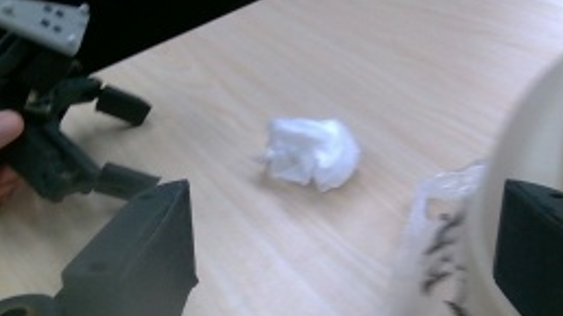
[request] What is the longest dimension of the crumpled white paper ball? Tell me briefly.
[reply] Around 6.1 cm, longest side.
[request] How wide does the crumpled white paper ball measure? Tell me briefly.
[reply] That'd be about 4.2 cm.
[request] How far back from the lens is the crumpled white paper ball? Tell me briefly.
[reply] 30.9 cm from the camera.
